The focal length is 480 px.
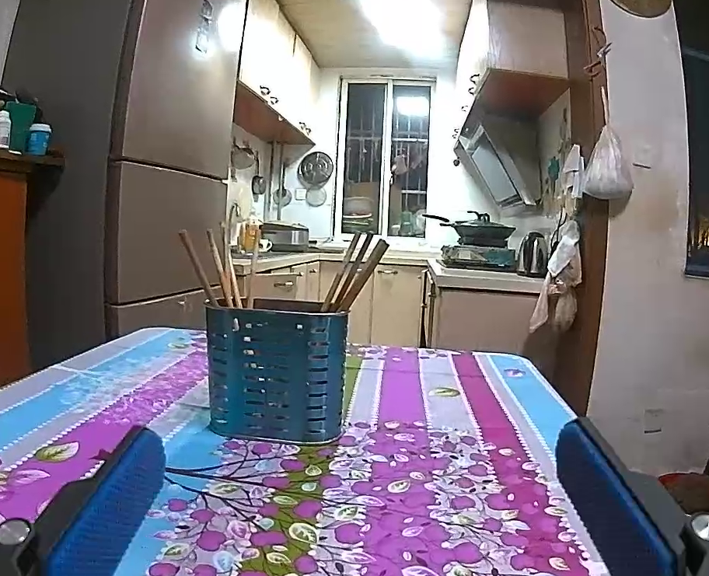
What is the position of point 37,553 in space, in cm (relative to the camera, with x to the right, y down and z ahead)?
(-5.6, 4.7, 6.1)

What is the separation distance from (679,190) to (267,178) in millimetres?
2984

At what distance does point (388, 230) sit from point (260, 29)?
2.045m

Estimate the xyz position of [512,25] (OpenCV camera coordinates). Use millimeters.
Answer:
(667, -1121, 1732)

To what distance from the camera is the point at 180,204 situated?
1277 mm

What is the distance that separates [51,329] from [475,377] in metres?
1.073

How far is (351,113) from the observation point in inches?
151.16

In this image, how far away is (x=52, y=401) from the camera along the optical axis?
0.511m

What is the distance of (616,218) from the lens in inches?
58.69

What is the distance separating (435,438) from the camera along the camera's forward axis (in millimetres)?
507

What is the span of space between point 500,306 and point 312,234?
224.6 centimetres

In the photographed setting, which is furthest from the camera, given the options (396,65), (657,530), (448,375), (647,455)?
(396,65)

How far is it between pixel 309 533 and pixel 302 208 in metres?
3.625

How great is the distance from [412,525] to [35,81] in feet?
4.814

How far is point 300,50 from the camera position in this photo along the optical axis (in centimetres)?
307.8

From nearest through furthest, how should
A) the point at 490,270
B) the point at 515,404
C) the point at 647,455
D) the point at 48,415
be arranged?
the point at 48,415 → the point at 515,404 → the point at 647,455 → the point at 490,270

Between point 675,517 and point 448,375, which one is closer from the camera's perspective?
point 675,517

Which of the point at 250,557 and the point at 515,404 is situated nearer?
the point at 250,557

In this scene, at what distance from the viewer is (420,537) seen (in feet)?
1.061

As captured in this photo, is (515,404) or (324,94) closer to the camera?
(515,404)

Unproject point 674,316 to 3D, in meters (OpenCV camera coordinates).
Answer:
(1.197, 0.102, 1.498)

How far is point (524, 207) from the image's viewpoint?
257.5cm

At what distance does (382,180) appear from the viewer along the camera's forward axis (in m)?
3.894
